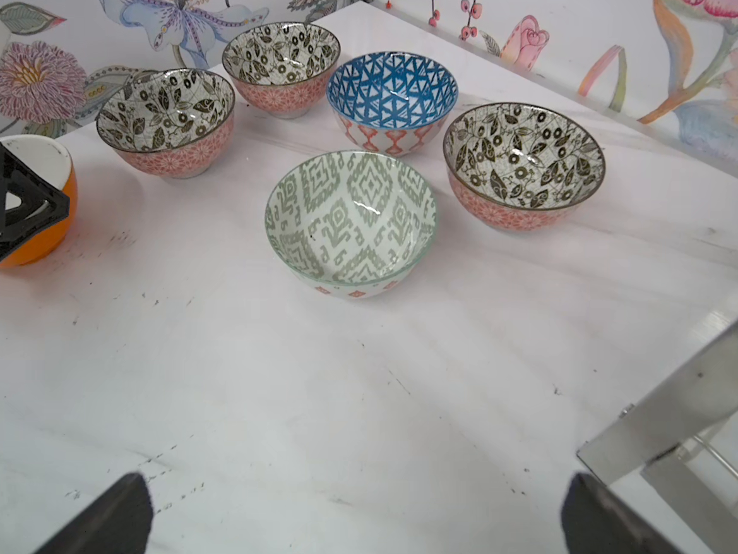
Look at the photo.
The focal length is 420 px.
Is the brown-and-white patterned bowl at [163, 122] on the right-hand or left-hand side of the brown-patterned bowl at [526, 162] in this picture?
=> left
In the robot's view, is the brown-and-white patterned bowl at [163, 122] narrower than 20 cm?
=> yes
